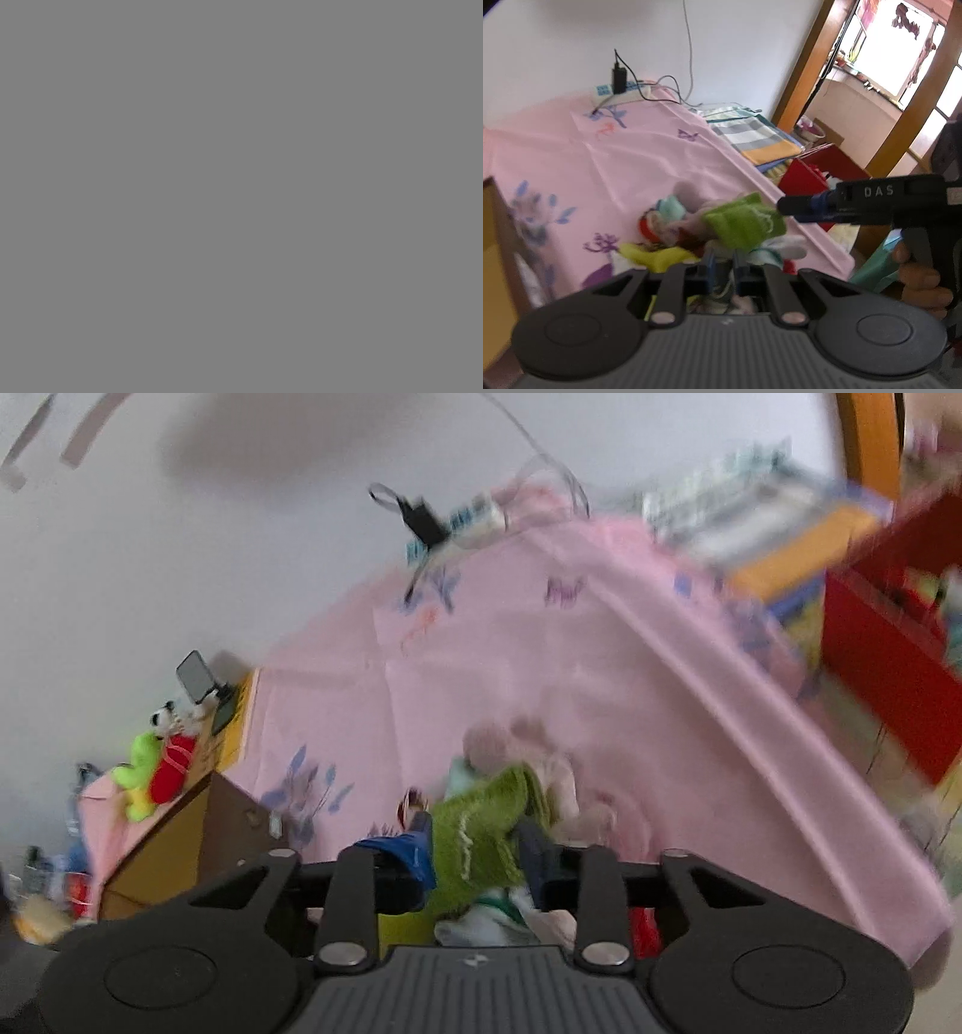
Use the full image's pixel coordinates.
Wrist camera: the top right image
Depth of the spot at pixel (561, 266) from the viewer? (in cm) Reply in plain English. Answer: Relative to the camera, the spot at pixel (561, 266) sits at a depth of 21.9 cm.
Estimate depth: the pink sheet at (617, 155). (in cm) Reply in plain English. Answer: The range from the camera to the pink sheet at (617, 155) is 37.7 cm.
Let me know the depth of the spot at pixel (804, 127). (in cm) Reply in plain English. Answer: Along the camera's viewing axis, the spot at pixel (804, 127) is 182.4 cm out.
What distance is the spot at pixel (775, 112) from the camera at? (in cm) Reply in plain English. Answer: From the lens, the spot at pixel (775, 112) is about 139.1 cm away.
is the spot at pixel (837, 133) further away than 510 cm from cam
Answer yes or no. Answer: No
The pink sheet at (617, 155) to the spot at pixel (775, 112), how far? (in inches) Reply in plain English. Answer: The distance from the pink sheet at (617, 155) to the spot at pixel (775, 112) is 48.9 in.
